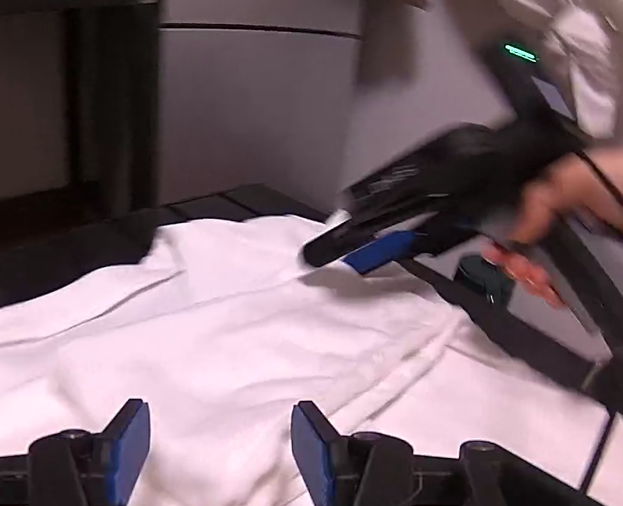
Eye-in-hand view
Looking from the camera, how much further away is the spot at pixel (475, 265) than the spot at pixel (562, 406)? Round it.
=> 0.80m
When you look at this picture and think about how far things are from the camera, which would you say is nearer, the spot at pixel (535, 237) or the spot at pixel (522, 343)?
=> The spot at pixel (535, 237)
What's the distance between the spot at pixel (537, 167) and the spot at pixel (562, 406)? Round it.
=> 0.14m
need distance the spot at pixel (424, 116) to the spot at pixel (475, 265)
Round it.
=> 0.38m
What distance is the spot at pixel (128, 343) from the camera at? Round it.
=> 0.26m
